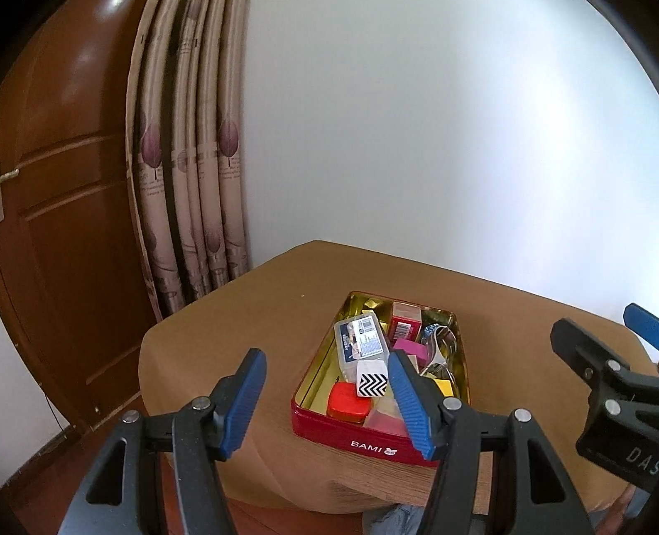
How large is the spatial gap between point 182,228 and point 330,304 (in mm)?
536

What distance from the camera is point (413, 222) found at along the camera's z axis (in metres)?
0.652

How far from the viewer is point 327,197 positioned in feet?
2.400

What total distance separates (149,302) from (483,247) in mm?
1020

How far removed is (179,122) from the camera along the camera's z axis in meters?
0.562

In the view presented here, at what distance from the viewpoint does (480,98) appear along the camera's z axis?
0.438 m

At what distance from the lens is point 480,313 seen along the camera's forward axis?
479 mm

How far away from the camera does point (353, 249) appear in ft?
2.462

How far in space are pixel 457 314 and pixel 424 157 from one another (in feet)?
1.270

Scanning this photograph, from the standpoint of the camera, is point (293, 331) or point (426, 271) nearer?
point (293, 331)

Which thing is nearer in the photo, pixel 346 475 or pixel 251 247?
pixel 346 475

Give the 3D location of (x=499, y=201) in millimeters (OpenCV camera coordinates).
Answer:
(426, -172, 526)

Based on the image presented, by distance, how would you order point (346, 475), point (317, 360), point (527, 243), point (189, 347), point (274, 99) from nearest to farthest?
point (346, 475) < point (317, 360) < point (189, 347) < point (527, 243) < point (274, 99)

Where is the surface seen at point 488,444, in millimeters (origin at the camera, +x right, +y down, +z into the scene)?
(55, 59, 59)

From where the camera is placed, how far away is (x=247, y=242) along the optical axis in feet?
3.050

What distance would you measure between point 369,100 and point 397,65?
13.1 cm

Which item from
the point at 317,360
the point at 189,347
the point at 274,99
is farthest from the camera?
the point at 274,99

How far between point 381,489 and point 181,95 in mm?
927

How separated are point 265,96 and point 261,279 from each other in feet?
1.952

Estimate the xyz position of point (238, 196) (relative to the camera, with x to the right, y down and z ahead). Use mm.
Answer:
(-314, -247, 827)

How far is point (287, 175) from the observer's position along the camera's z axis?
29.79 inches

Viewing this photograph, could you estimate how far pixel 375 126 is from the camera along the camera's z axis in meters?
0.589

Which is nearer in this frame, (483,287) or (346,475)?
(346,475)
